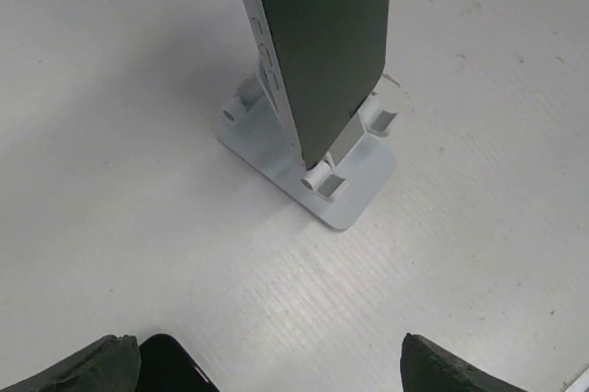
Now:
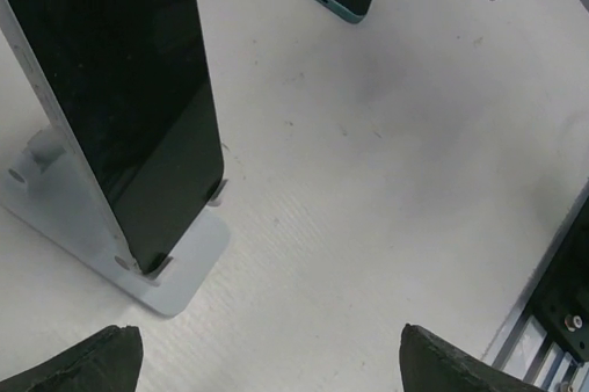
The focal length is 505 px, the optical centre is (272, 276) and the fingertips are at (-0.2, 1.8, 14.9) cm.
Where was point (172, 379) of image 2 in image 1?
[341, 282]
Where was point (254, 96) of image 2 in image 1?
[427, 33]
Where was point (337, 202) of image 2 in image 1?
[506, 130]
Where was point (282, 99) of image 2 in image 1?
[455, 32]
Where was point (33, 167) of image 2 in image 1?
[240, 108]
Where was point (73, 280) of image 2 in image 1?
[265, 200]
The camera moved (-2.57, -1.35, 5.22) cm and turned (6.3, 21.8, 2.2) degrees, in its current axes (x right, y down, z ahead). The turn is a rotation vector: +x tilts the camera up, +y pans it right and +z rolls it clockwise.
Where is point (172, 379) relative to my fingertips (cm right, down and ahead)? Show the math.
In image 1: (341, 282)
Lens distortion: small
With the camera's turn undone = (341, 282) rotated by (-6.3, -21.8, -2.2) degrees = (147, 340)
Parallax in y = 340 − 379 = -39 px
Pixels from centre = 340 − 276 = 64 px
Depth = (focal length × move down − pixels from centre × move ahead) ÷ parallax = (505 × (-1.35) − 64 × 5.22) ÷ (-39) = (-681.75 − 334.08) ÷ (-39) = -1015.83 ÷ (-39) = 26.0 cm
Right of the camera = (x − centre x) × depth ÷ focal length = (172 − 272) × 26.0 ÷ 505 = -5.1 cm
Down from the camera = (y − centre y) × depth ÷ focal length = (379 − 276) × 26.0 ÷ 505 = 5.3 cm
From the fingertips = (right, down, depth) − fingertips = (-5.1, 5.3, 26.0) − (-0.2, 1.8, 14.9) = (-4.9, 3.5, 11.1) cm
Between the fingers? no
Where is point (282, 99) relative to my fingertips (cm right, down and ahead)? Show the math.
In image 1: (455, 32)
Lens distortion: small, but the parallax is too slight for a reliable depth
Estimated depth ≈ 33.1 cm
Right of the camera = (x − centre x) × depth ÷ focal length = (282 − 272) × 33.1 ÷ 505 = 0.7 cm
Down from the camera = (y − centre y) × depth ÷ focal length = (99 − 276) × 33.1 ÷ 505 = -11.6 cm
From the fingertips = (right, down, depth) − fingertips = (0.7, -11.6, 33.1) − (-0.2, 1.8, 14.9) = (0.9, -13.4, 18.2) cm
Between the fingers? no
